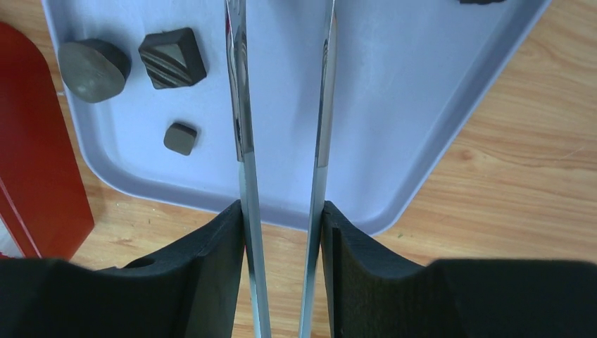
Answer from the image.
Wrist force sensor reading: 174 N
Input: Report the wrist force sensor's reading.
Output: The wrist force sensor reads 174 N.
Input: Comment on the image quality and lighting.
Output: The lighting is adequate, but the image is somewhat soft and low in resolution.
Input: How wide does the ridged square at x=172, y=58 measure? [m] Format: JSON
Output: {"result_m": 0.028}
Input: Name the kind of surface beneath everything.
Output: A light wood-grain surface
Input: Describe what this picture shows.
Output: A gripper with two long, thin metallic fingers reaches over a pale blue tray holding a few dark grey pieces, including a ridged square block and a round one, with a red object at the left edge.
